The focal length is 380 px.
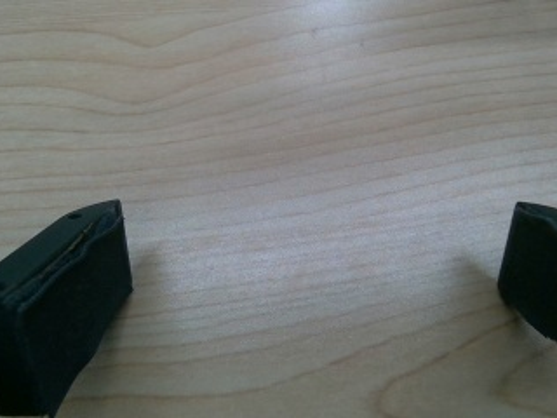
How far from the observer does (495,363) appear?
0.309ft

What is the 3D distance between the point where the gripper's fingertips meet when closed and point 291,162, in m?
0.018

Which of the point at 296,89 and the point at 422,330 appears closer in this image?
the point at 422,330

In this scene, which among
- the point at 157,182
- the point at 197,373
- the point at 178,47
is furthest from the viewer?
the point at 178,47

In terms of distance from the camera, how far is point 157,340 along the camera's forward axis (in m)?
0.097

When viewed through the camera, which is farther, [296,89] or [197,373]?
[296,89]

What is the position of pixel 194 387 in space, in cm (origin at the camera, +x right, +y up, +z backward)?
(-2.1, -4.4, -9.2)

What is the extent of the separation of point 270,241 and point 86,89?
83mm

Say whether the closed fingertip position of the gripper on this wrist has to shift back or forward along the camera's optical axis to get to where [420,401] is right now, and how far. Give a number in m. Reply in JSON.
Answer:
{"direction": "back", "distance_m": 0.021}

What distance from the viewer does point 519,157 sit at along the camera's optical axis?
11.6cm

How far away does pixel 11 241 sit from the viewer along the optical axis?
0.107 meters

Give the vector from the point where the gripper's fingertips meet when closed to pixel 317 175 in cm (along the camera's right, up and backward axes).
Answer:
(0.3, 1.2, -0.3)

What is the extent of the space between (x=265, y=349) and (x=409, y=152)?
0.072m

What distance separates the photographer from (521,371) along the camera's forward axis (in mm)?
93

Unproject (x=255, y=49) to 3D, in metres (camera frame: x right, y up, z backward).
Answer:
(-0.008, 0.057, -0.134)

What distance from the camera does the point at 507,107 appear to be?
0.124 m

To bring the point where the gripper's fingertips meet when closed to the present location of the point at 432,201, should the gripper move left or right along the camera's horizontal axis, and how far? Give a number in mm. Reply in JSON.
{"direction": "right", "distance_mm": 36}

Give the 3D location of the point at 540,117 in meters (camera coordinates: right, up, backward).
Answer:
(0.085, 0.030, -0.122)

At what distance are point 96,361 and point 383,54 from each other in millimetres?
128

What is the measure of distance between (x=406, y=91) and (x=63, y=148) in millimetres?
113

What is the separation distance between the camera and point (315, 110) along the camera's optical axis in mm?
124

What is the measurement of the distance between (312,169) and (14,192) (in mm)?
91

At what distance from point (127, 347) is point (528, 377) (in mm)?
100

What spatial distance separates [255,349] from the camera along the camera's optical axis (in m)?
0.096

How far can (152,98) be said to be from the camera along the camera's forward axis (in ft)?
0.413

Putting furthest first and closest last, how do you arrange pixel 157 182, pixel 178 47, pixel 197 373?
pixel 178 47, pixel 157 182, pixel 197 373

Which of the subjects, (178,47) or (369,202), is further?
(178,47)
